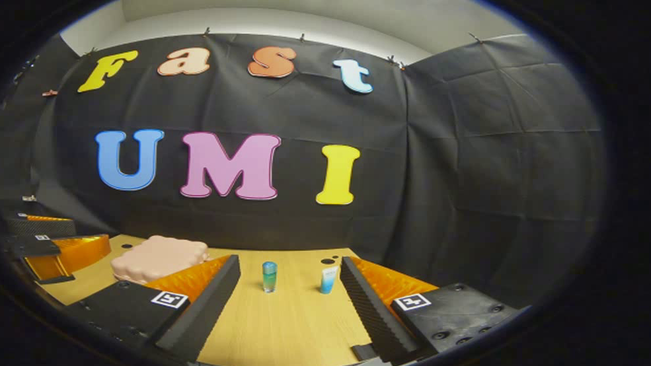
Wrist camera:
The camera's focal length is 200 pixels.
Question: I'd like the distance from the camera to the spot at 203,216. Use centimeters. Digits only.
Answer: 61.4

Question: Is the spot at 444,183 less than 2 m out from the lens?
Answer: yep

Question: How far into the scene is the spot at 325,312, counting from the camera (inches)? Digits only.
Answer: 15.2

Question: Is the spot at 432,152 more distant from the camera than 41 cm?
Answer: yep

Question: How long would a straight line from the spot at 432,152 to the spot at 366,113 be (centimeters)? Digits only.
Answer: 34.4

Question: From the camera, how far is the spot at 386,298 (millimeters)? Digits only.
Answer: 81

